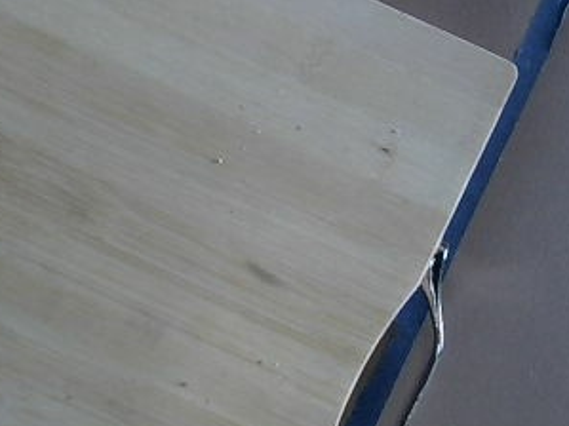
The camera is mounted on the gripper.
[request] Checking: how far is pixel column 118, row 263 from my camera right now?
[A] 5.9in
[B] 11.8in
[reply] B
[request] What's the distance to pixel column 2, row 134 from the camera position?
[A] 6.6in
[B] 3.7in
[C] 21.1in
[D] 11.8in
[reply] D
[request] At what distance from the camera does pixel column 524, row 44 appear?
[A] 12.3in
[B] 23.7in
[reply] A
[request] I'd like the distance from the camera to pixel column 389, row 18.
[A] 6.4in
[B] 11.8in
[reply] B
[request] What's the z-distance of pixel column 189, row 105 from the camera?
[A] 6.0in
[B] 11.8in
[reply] B
